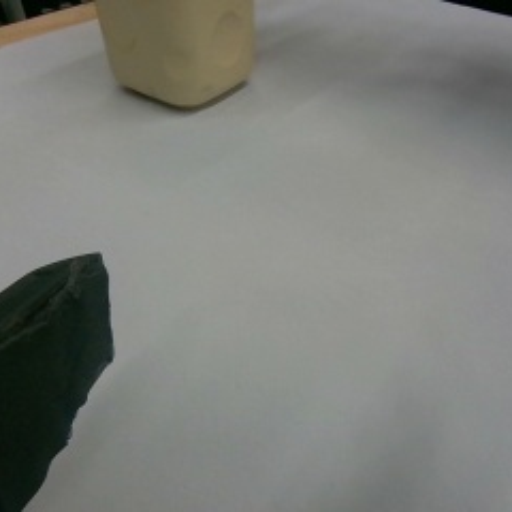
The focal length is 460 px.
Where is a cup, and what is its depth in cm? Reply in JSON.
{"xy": [182, 50], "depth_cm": 28.1}
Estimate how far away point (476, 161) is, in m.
0.294
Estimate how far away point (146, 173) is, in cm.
26.3
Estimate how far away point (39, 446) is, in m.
0.070
